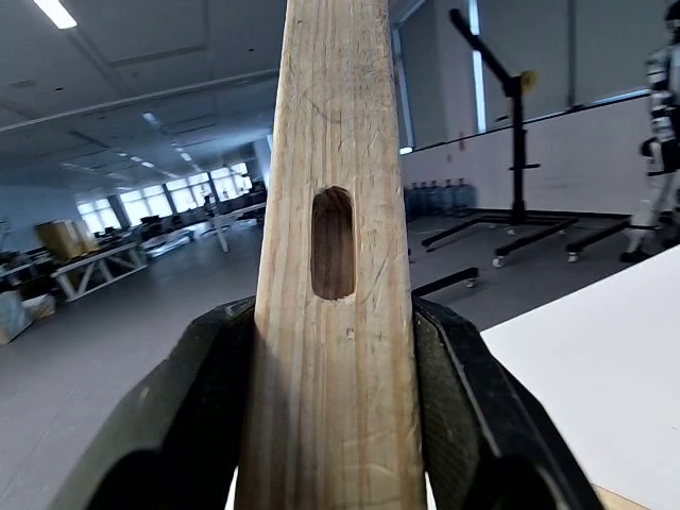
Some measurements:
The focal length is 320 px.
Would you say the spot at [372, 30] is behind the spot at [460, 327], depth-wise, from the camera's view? yes
